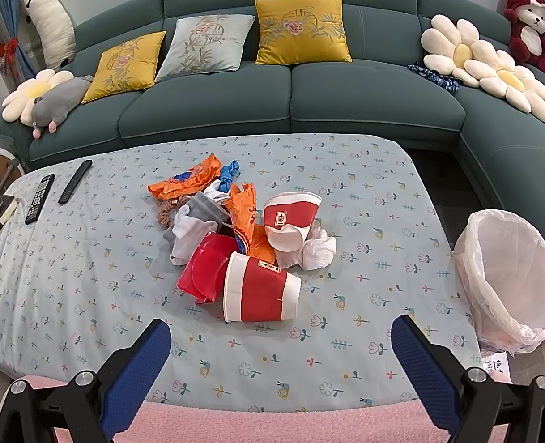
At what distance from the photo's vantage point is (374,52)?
1136 millimetres

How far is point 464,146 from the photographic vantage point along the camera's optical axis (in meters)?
0.83

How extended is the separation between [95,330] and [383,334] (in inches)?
15.88

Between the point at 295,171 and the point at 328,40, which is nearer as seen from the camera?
the point at 295,171

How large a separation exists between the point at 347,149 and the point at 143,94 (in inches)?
39.35

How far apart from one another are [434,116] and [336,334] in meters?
0.93

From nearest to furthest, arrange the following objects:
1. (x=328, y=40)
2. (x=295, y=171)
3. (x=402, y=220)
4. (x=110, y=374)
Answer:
(x=110, y=374), (x=402, y=220), (x=295, y=171), (x=328, y=40)

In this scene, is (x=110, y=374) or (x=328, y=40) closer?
(x=110, y=374)

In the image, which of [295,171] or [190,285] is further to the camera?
[295,171]

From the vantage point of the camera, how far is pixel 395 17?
106.8cm

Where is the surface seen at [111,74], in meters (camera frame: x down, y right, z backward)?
(-0.762, -0.819, -1.084)

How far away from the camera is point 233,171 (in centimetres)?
51.8

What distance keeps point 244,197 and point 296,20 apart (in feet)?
3.74

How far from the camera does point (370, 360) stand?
281 mm

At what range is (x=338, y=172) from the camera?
0.51m

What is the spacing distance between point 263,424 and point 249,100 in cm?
95.5

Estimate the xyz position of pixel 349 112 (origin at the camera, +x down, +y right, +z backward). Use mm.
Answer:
(-386, 266, -892)

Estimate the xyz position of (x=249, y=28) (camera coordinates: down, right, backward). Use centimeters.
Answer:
(-95.7, -11.8, -111.6)

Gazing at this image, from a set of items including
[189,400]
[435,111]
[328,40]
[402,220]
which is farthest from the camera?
[328,40]

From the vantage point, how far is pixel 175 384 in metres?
0.28

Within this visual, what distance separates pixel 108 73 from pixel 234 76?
71.0cm

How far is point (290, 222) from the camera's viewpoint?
39.0 cm

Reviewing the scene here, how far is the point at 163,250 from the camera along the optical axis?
41.4 centimetres
